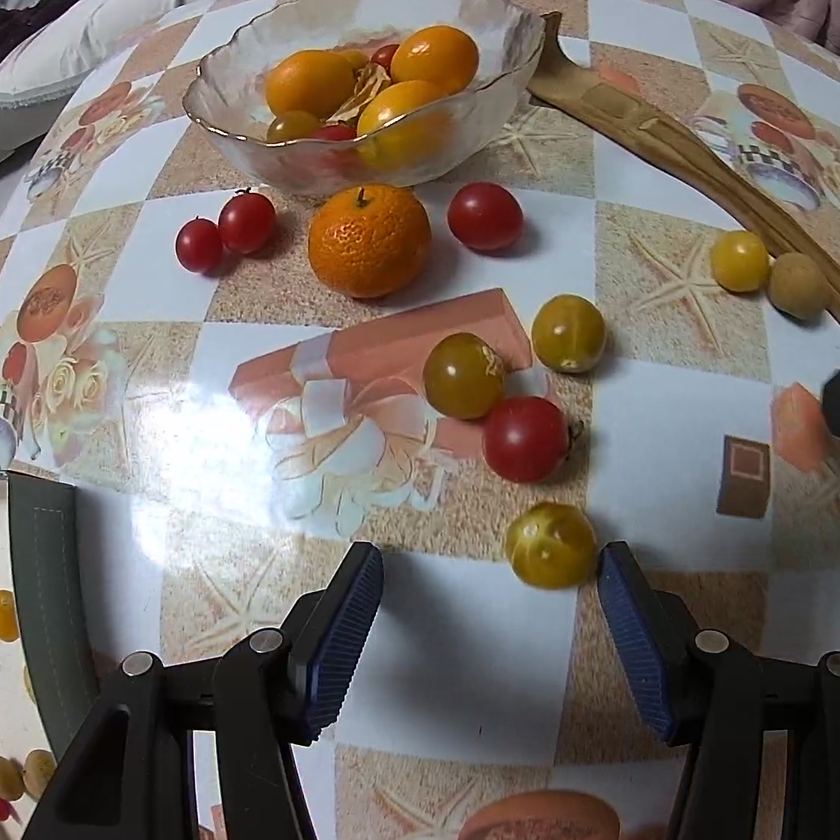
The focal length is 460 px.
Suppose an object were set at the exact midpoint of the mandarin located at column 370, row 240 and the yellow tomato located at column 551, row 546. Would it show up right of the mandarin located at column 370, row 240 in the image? yes
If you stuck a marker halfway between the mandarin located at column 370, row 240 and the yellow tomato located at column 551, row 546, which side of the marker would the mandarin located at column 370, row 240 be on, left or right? left
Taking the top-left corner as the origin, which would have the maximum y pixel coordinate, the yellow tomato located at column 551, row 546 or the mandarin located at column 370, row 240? the yellow tomato
